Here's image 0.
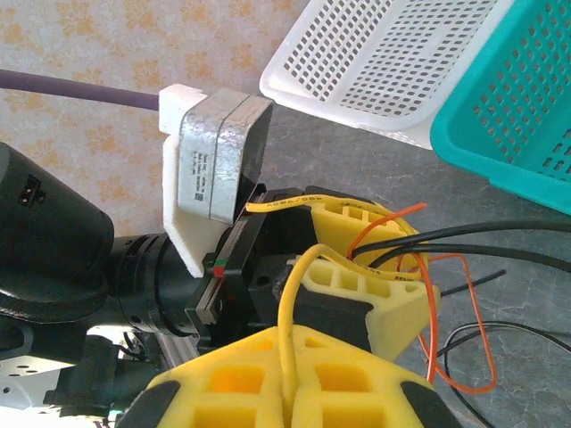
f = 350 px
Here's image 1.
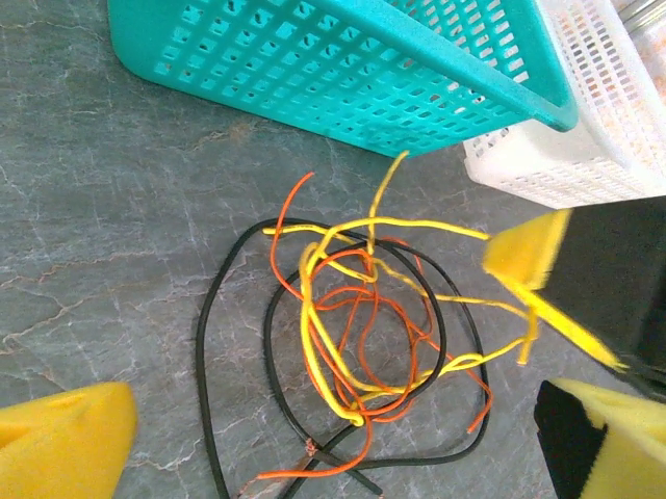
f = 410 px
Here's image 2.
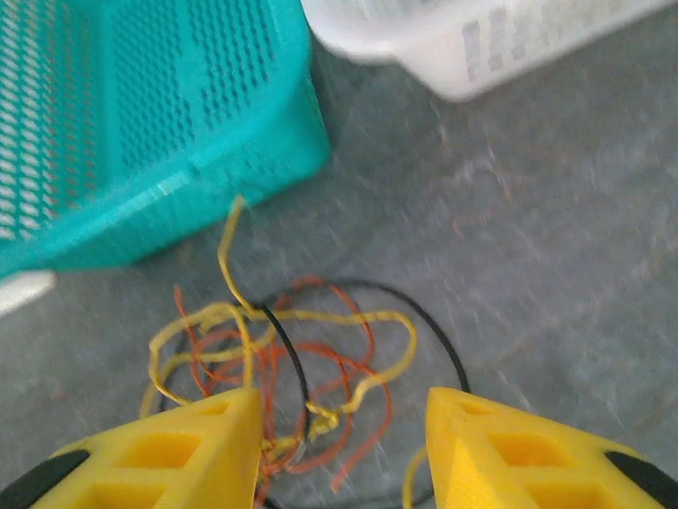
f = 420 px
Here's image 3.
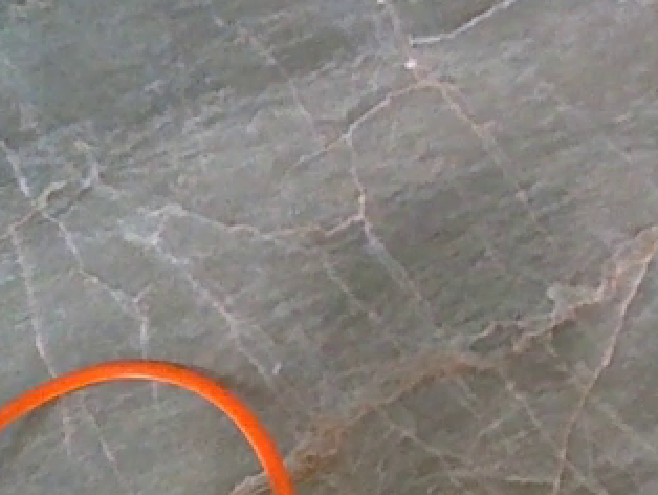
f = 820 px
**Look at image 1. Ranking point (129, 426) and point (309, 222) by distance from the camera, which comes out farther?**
Point (309, 222)

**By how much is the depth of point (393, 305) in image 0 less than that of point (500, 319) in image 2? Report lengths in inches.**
2.9 in

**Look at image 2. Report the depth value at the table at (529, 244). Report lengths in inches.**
Approximately 8.1 in

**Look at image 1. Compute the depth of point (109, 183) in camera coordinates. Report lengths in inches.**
Approximately 6.7 in

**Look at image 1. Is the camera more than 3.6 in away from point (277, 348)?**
Yep

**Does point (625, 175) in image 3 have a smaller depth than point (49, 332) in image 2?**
Yep

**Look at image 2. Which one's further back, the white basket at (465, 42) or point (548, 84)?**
Point (548, 84)

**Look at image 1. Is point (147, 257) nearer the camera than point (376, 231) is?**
Yep

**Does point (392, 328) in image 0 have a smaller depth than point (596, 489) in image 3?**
Nope

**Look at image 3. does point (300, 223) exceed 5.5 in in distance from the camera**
Nope

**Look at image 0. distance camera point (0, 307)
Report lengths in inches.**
Approximately 6.5 in

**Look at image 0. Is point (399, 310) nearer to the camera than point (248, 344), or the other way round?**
Point (248, 344)

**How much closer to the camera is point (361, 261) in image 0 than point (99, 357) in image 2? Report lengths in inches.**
5.3 in

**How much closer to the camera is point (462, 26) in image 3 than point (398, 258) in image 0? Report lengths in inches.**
3.3 in

